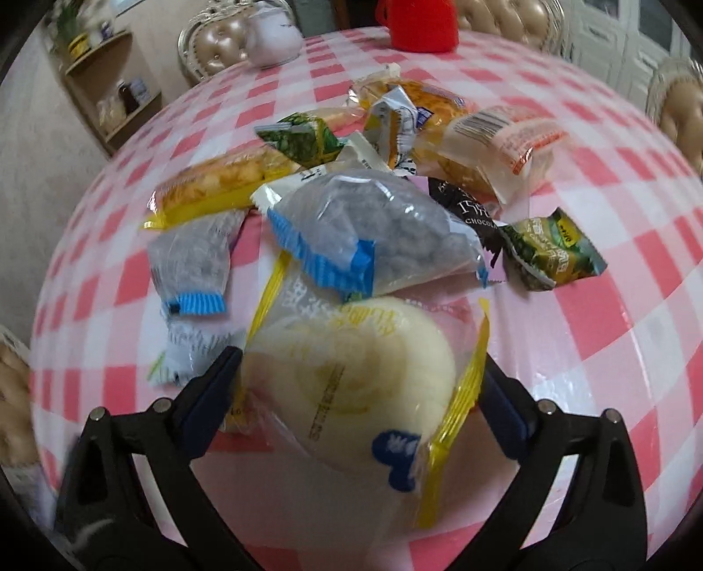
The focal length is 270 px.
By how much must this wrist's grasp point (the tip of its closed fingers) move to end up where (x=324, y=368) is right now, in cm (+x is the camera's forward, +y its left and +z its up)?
(-4.4, 1.1, 0.5)

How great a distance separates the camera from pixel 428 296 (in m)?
0.131

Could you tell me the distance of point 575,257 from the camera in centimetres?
10.5

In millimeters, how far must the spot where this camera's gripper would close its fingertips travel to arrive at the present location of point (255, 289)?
70

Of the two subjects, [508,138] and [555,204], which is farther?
[555,204]

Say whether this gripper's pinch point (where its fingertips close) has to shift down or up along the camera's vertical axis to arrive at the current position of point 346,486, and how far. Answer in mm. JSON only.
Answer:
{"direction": "down", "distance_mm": 57}

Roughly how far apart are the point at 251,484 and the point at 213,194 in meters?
0.177

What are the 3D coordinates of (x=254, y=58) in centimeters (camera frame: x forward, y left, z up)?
(39.0, 20.7, 44.2)

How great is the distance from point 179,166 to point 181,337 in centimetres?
26.3

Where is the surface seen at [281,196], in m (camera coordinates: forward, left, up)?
(0.130, 0.037, 0.040)

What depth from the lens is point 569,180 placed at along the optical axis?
15.7 centimetres

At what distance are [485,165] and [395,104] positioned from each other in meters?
0.065

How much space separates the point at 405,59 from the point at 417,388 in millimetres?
467

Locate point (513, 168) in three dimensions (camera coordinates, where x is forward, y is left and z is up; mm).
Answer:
(110, -79, 53)

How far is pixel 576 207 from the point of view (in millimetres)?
143

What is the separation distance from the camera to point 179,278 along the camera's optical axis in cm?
12.6

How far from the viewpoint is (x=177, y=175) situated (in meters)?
0.177

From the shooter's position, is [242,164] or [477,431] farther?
[242,164]

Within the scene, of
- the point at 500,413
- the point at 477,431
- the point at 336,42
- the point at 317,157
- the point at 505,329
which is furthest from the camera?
the point at 336,42

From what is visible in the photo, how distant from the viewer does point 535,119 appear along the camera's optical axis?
12.2 cm

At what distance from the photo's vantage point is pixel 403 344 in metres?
0.085

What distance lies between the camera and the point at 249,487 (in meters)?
0.095

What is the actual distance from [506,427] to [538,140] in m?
0.137

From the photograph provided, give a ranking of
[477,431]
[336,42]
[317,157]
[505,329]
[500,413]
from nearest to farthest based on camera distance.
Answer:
[500,413], [477,431], [505,329], [317,157], [336,42]

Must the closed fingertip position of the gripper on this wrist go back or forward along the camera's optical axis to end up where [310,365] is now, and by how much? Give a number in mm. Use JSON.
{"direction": "back", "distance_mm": 42}

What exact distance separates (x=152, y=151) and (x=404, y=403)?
0.510m

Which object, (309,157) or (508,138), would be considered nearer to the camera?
(508,138)
